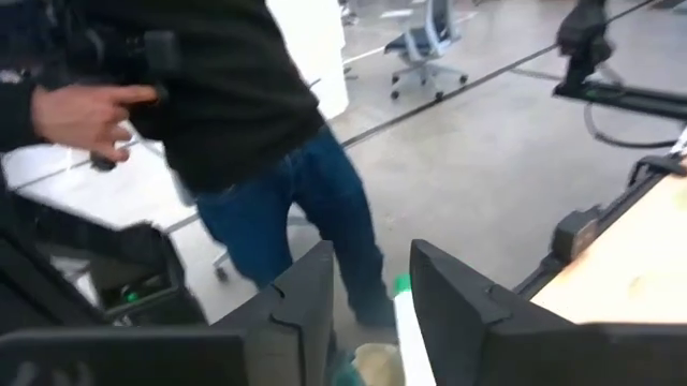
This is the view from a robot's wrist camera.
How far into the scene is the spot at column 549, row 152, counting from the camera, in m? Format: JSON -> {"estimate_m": 2.05}
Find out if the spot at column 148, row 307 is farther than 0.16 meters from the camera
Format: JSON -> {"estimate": true}
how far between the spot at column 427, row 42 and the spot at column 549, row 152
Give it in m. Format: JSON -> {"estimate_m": 1.29}
